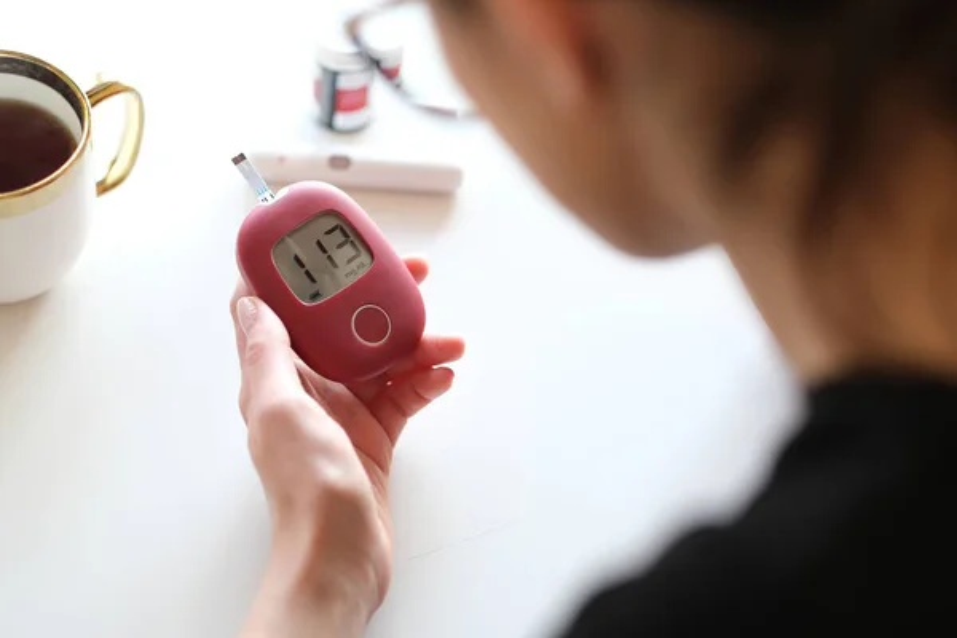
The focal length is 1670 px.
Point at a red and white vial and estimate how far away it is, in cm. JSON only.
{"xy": [343, 86], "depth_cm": 81.2}
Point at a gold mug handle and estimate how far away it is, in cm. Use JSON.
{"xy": [128, 133], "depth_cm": 77.7}
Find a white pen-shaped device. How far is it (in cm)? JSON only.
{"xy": [358, 171], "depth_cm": 80.4}
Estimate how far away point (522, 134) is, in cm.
59.3
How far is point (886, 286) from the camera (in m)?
0.529
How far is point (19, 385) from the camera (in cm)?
72.6
